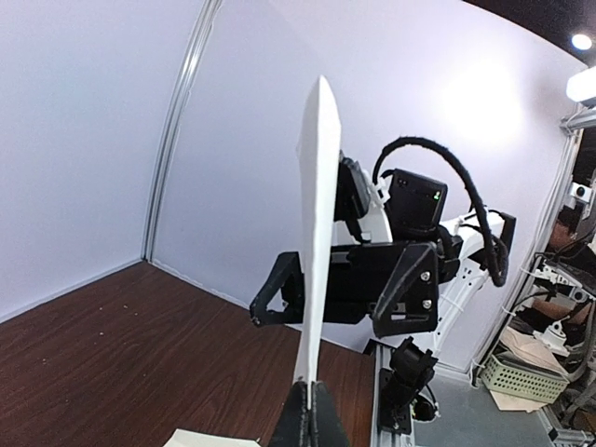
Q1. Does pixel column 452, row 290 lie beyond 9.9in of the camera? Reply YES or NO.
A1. YES.

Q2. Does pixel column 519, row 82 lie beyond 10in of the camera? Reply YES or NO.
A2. YES.

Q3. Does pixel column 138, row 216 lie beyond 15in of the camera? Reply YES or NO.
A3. YES.

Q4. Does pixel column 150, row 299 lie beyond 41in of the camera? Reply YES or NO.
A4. NO.

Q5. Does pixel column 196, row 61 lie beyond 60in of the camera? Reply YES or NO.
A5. NO.

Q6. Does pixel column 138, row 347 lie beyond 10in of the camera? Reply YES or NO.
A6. YES.

